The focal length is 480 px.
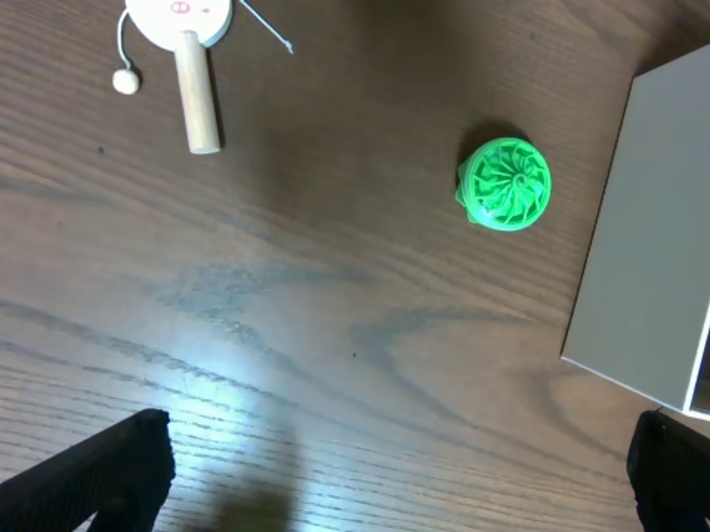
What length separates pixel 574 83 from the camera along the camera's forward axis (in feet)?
0.942

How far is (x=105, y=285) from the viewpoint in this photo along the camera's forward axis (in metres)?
0.261

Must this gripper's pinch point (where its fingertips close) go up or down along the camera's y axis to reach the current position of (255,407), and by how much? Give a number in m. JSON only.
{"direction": "down", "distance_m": 0.045}

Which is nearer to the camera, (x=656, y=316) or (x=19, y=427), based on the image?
(x=656, y=316)

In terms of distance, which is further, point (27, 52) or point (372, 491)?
point (372, 491)

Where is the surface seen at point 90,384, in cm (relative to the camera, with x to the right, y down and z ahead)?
(-13.8, 6.3, 26.3)

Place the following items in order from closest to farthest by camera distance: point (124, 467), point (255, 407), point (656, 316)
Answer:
point (124, 467) → point (656, 316) → point (255, 407)

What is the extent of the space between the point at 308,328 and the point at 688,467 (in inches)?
8.68

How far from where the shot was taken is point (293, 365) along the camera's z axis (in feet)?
0.905

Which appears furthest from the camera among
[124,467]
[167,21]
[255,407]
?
[255,407]

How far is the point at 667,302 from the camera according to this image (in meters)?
0.218

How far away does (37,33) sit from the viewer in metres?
0.249

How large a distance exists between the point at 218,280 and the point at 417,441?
0.494ft

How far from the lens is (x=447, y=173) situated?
0.280 m

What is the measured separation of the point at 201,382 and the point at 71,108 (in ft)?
0.511

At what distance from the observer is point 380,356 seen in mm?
282

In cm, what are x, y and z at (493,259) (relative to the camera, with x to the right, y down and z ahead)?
(8.4, -0.4, 28.7)

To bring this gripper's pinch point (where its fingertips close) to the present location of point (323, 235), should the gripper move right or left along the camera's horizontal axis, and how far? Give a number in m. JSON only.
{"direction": "left", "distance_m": 0.024}

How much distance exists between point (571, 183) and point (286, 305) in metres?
0.190

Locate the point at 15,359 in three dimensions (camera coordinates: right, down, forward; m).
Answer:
(-0.172, 0.048, 0.258)

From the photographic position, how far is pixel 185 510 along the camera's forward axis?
0.274m

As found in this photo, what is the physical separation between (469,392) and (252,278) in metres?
0.147

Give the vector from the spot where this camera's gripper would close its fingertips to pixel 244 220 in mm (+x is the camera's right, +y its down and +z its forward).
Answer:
(-66, -58, 172)

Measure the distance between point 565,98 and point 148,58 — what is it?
239mm

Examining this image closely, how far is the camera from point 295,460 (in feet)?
0.917

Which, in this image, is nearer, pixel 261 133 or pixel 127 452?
pixel 127 452

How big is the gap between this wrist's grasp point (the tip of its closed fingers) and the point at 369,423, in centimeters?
19.8
